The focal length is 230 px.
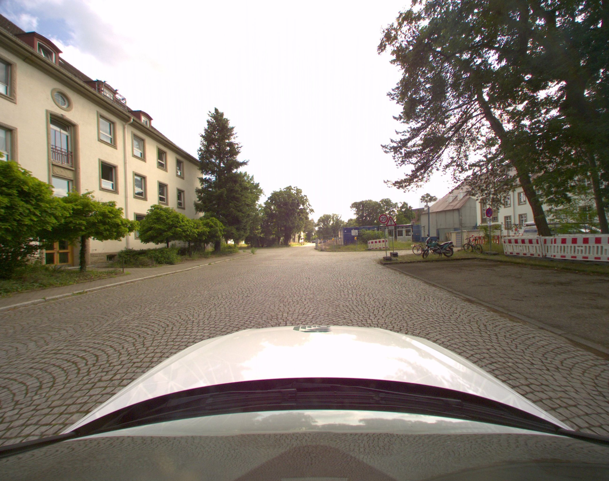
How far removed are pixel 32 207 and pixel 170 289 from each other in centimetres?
492

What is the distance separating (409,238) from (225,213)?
24307 millimetres

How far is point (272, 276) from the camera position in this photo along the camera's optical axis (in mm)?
9697

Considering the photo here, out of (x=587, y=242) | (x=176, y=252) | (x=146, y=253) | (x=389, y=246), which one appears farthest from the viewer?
(x=389, y=246)

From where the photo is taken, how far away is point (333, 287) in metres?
7.33

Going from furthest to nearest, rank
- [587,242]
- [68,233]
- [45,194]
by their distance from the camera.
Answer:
[68,233], [587,242], [45,194]

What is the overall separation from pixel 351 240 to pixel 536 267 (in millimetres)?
22875

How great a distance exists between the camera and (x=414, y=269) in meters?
11.0

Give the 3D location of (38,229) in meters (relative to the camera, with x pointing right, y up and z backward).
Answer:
(-8.99, 0.31, -7.58)

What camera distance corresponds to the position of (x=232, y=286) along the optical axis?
768 centimetres

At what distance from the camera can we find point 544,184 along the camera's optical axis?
12.7 m

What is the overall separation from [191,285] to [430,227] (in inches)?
1240

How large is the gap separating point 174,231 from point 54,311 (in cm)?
1233

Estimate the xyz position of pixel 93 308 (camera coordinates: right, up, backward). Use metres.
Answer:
(-5.48, -1.73, -5.80)

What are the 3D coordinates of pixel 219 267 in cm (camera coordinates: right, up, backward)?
(-584, -183, -1495)

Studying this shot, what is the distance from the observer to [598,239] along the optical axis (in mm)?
8780

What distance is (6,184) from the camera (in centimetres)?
681

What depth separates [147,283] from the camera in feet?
31.8

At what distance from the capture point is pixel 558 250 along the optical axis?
11.4 meters

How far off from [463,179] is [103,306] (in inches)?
974

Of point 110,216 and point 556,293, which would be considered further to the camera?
point 110,216

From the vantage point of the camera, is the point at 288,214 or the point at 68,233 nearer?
the point at 68,233
